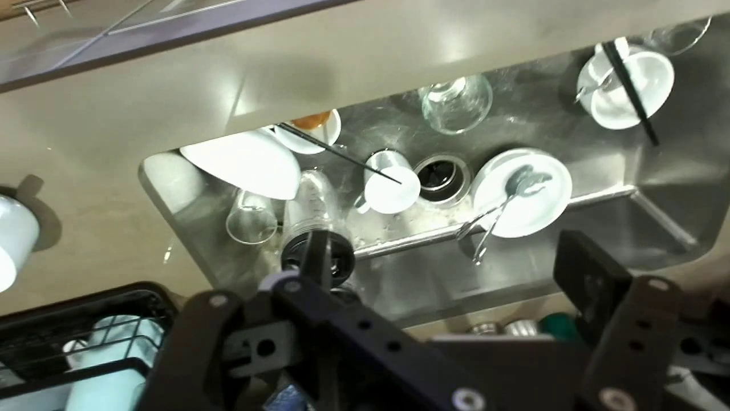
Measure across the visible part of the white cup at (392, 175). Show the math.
Real size ≈ 10.1 cm
Edge pixels: (382, 213), (399, 153)
Apparent size = √((399 − 382)² + (213 − 153)²) = 62 px
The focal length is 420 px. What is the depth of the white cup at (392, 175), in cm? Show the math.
Distance from the camera = focal length × real size / apparent size = 420 × 10.1 / 62 = 68.4 cm
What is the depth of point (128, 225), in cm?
48.6
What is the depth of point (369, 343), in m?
0.086
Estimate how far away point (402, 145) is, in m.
0.680
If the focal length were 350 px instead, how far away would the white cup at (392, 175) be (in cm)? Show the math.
Distance from the camera = focal length × real size / apparent size = 350 × 10.1 / 62 = 57.0 cm
